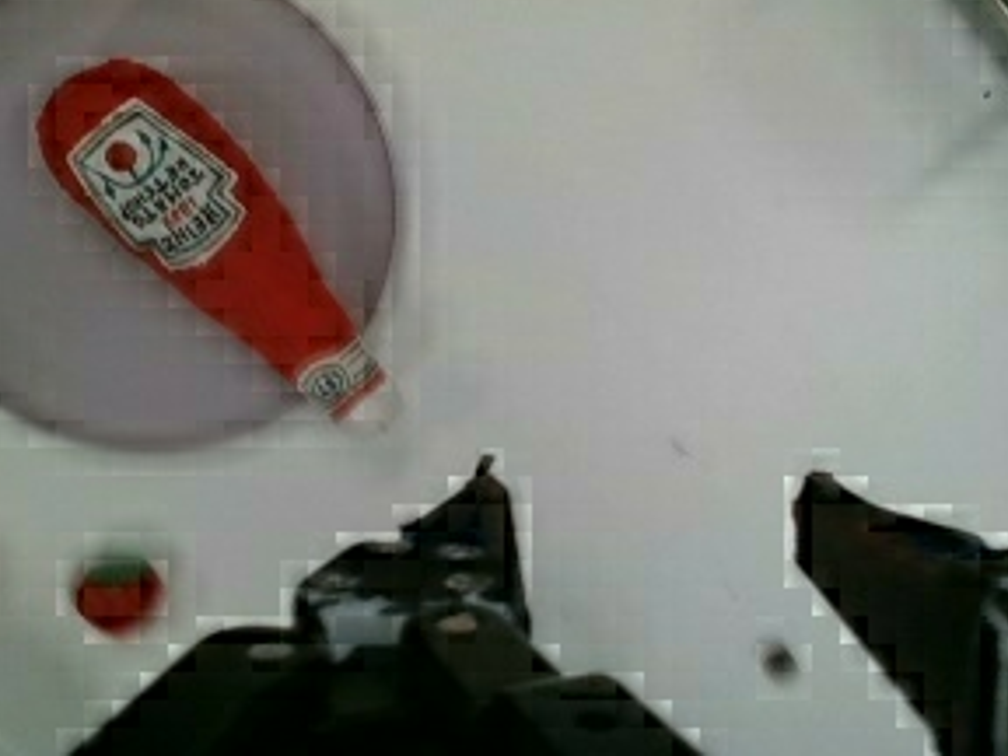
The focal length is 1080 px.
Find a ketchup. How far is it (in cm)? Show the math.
Pixel: (218, 260)
Endpoints: (66, 80), (373, 387)
Apparent size = sqrt((373 - 66)**2 + (387 - 80)**2) = 434 px
Real size ~ 19.8 cm
Distance = focal length * real size / apparent size = 1080 * 19.8 / 434 = 49.3 cm
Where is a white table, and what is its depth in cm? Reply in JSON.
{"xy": [743, 232], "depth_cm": 53.3}
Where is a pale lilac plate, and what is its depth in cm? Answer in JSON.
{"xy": [8, 320], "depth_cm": 52.8}
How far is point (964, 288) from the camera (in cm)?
53.2
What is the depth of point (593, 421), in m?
0.533
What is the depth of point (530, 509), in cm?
53.3
